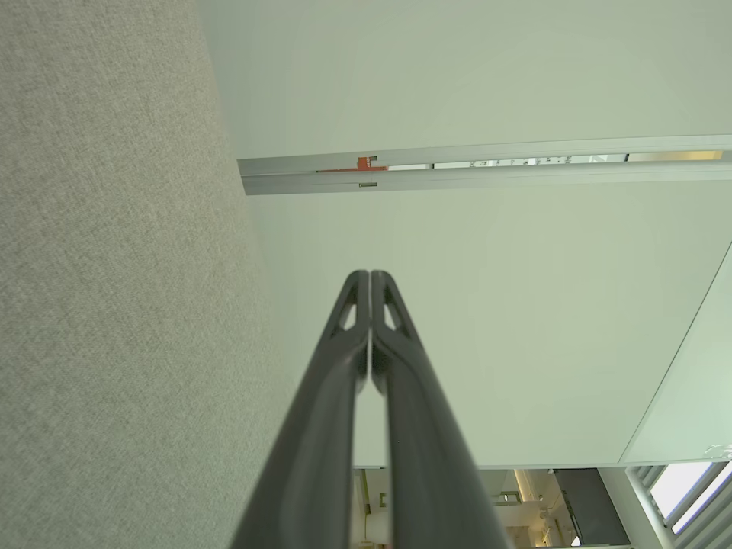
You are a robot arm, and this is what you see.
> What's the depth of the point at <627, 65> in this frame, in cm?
I'd say 59.1 cm.
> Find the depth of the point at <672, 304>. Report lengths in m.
Around 0.863 m.
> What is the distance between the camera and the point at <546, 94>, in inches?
Estimated at 24.4 in.
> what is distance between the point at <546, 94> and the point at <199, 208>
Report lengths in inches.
I get 23.8 in.
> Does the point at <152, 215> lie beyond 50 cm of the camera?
No.
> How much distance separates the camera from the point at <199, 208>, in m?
It's 0.289 m away.
